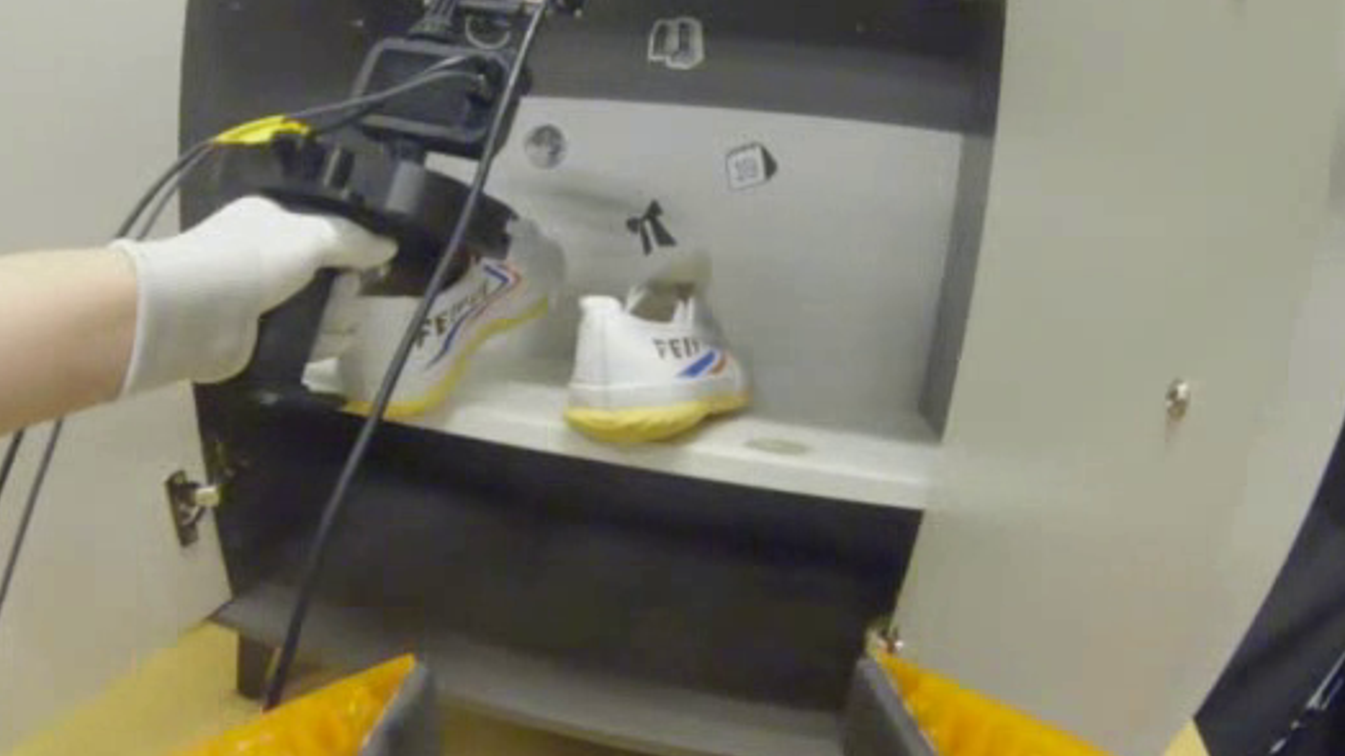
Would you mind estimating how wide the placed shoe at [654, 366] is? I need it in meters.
0.092 m
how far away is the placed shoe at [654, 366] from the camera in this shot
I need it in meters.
0.416 m
